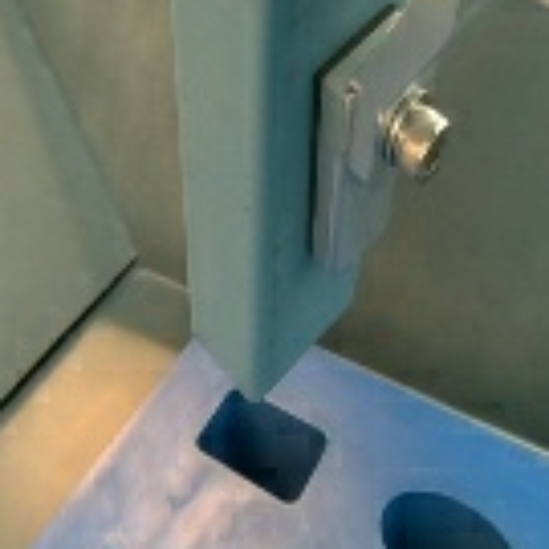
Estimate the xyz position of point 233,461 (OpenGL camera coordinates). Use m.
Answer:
(-0.017, -0.058, -0.261)

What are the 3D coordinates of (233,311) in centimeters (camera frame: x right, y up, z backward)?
(-0.9, -0.6, -14.6)

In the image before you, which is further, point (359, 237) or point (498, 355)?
point (498, 355)

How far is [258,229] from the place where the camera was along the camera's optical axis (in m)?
0.129

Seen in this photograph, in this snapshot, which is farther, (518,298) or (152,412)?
(518,298)

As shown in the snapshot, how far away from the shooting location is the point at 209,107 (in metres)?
0.122

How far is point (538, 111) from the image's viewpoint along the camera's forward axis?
0.266m

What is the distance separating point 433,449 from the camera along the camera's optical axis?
0.751 feet

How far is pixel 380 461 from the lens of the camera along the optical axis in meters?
0.226

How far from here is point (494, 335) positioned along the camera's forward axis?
29.3 centimetres

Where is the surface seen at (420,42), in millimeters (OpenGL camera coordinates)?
(25, 29, -109)

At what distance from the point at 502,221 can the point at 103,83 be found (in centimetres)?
22.3

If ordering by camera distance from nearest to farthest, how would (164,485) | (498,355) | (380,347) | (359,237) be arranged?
(359,237), (164,485), (498,355), (380,347)

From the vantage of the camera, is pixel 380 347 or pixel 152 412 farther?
pixel 380 347

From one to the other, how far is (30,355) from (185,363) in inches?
4.34

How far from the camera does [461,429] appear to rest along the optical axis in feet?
0.769

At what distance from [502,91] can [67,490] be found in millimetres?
231

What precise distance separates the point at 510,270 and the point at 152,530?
0.177 meters

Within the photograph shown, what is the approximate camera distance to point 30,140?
1.173 feet

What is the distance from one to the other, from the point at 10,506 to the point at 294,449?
131 mm

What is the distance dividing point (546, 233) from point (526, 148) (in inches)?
1.14

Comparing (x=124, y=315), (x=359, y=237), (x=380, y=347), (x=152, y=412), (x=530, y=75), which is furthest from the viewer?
(x=124, y=315)

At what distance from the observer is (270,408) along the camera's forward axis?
245mm
